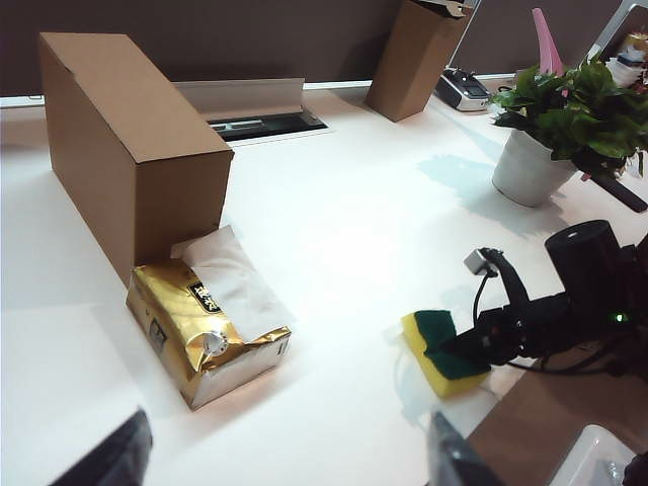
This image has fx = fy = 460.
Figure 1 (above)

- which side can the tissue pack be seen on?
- Left
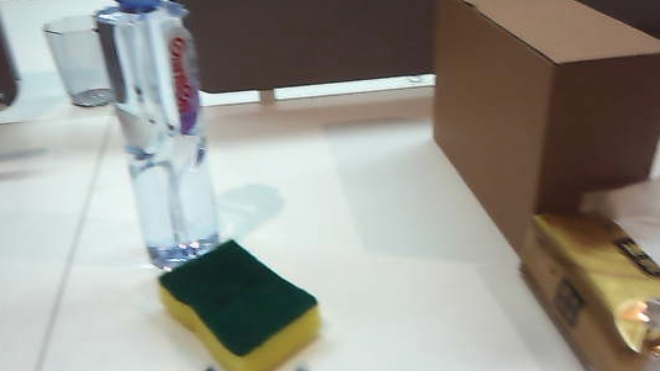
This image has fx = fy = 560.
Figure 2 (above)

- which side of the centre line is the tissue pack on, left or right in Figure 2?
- Right
